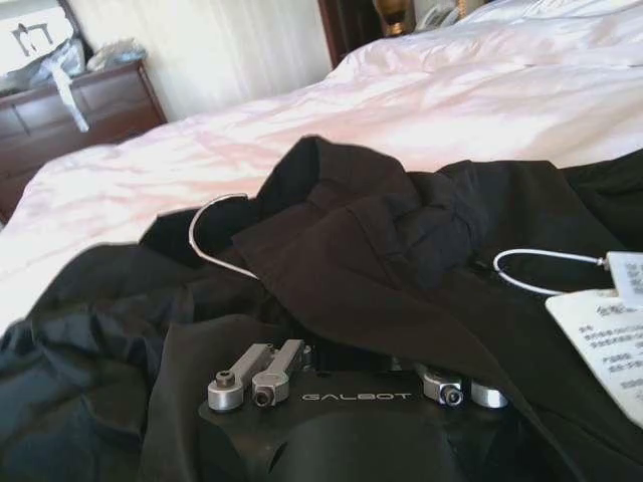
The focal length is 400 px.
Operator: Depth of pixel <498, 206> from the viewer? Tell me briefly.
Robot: Around 32.8 cm.
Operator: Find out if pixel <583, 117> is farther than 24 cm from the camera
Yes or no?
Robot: Yes
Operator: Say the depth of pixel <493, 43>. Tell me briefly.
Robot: Somewhere near 90.5 cm.
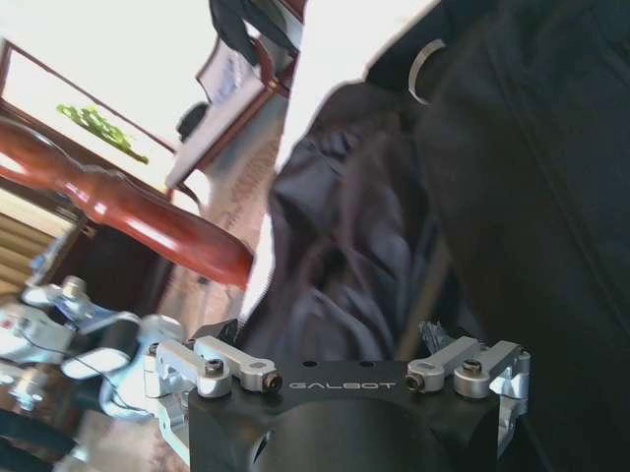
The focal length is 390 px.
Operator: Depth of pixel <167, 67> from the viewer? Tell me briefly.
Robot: Around 364.2 cm.
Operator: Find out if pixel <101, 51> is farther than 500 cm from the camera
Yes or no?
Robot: No
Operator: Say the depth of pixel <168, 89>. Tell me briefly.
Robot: Somewhere near 381.7 cm.
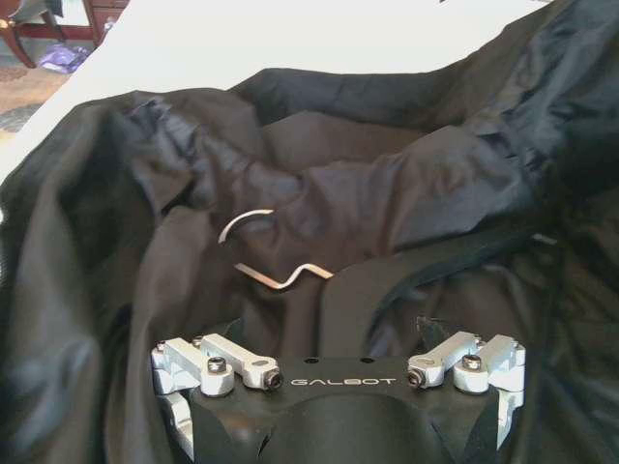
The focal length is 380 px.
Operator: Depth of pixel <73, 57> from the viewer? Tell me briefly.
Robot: Around 235.6 cm.
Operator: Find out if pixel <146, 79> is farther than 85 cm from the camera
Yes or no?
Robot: No
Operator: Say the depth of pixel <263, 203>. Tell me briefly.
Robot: Somewhere near 32.9 cm.
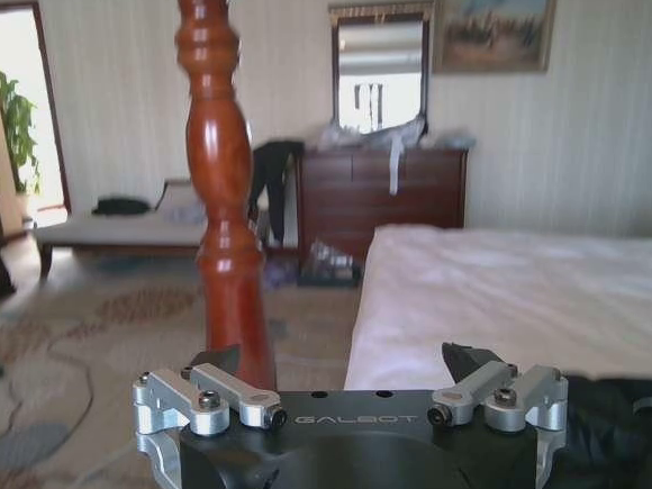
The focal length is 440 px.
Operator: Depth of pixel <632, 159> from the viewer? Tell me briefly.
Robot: Around 331.6 cm.
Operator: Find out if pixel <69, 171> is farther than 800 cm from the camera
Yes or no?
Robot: No
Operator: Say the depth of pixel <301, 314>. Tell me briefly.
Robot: Somewhere near 254.0 cm.
